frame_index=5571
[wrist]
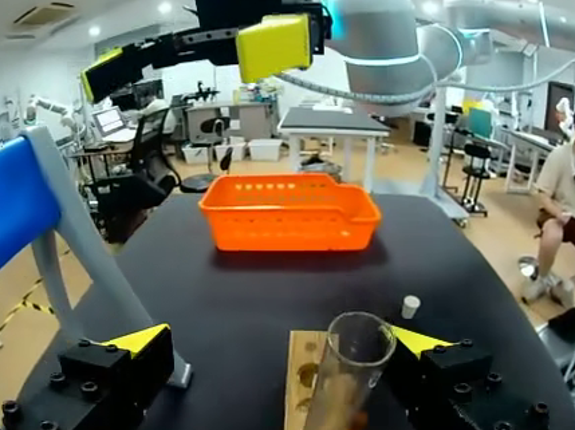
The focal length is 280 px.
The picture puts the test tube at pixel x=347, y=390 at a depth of 7.2 centimeters.
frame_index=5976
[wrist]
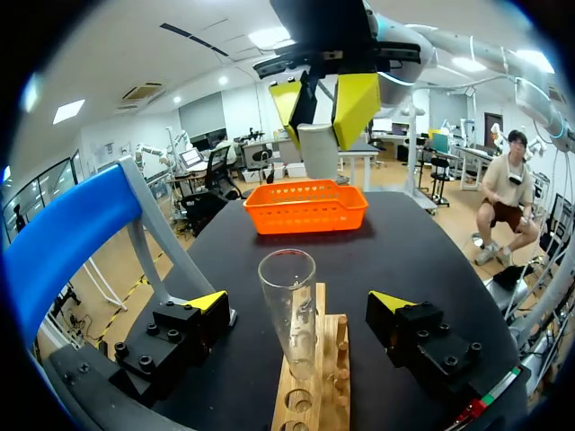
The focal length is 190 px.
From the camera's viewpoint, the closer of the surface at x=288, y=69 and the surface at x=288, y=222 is the surface at x=288, y=69.
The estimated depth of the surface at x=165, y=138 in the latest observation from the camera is 419.7 centimeters.
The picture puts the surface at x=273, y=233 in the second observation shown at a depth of 47.7 centimeters.
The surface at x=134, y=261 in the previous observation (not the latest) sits 44.0 centimeters from the camera.
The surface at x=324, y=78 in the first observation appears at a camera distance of 466.8 centimeters.
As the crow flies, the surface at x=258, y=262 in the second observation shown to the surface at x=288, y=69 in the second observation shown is 34.8 centimeters.
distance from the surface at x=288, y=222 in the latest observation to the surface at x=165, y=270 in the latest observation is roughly 178.6 centimeters
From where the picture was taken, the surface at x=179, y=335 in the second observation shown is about 5.1 centimeters away.
